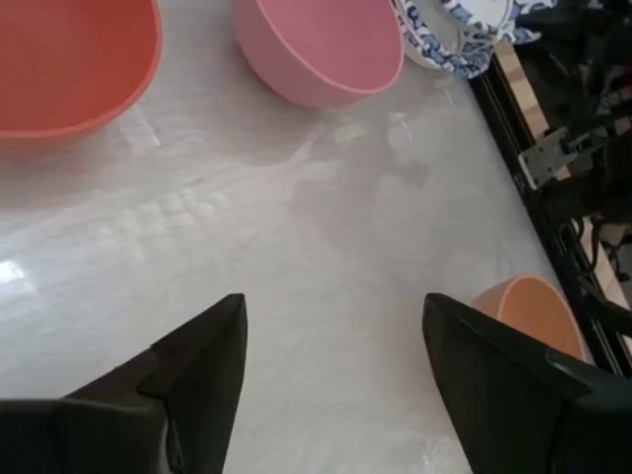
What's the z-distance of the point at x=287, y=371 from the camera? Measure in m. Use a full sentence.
The point at x=287, y=371 is at a depth of 0.305 m.
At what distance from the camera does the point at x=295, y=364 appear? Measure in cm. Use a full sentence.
From where the picture was taken, the point at x=295, y=364 is about 31.1 cm away.
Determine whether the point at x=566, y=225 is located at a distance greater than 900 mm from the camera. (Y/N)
N
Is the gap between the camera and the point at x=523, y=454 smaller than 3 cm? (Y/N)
N
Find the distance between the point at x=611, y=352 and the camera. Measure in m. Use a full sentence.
Seen from the camera, the point at x=611, y=352 lies at a depth of 0.609 m.
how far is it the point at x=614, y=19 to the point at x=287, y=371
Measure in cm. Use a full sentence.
In the real scene, the point at x=614, y=19 and the point at x=287, y=371 are separated by 40.3 cm, point to point.
